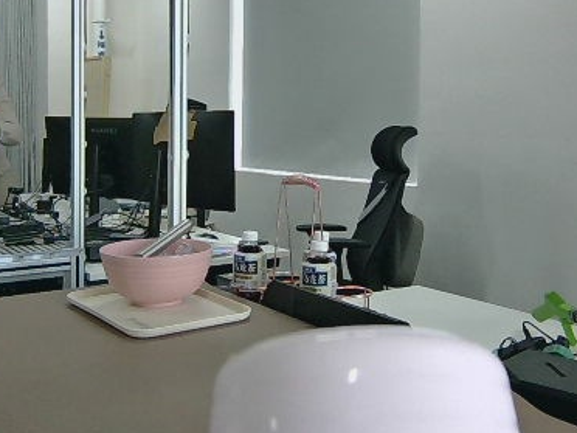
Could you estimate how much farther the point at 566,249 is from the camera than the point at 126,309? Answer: 1.65 m
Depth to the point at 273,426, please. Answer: 0.12 m
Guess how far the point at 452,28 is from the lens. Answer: 3.26 m
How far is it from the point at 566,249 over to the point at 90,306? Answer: 2.19 m
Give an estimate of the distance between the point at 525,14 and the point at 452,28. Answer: 0.39 m
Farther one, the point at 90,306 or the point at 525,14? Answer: The point at 525,14
